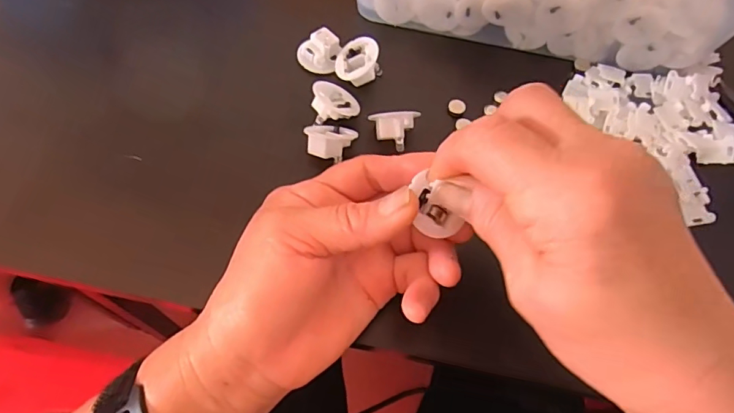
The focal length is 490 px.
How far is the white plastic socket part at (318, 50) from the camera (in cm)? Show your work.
Edges: (322, 27), (321, 74)
Actual size ≈ 3.3 cm
Size in pixels = √((322 − 321)² + (74 − 27)²) = 47 px
Distance from the camera = focal length × actual size ÷ size in pixels = 490 × 3.3 ÷ 47 = 34.4 cm
